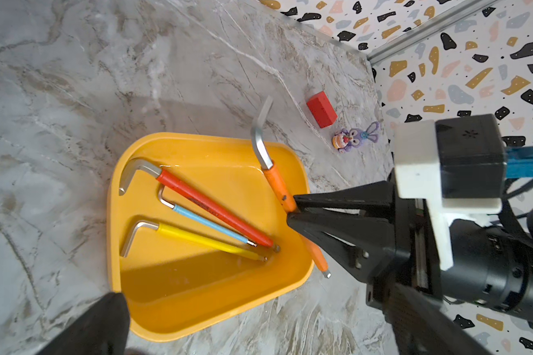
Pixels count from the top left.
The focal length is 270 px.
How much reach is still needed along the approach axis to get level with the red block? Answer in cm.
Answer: 42.6 cm
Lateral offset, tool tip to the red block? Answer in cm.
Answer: 11.2 cm to the right
